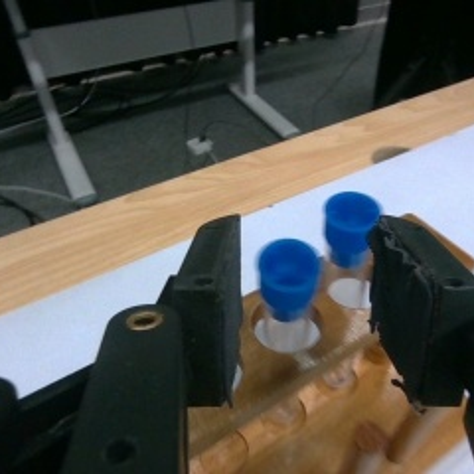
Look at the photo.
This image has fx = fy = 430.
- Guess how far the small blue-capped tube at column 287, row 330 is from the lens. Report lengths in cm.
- Approximately 12.0 cm.
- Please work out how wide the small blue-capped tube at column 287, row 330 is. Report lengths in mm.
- Approximately 12 mm.
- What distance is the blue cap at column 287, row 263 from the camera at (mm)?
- Approximately 108 mm.
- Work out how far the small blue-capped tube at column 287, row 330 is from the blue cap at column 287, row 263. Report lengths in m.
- Approximately 0.023 m.
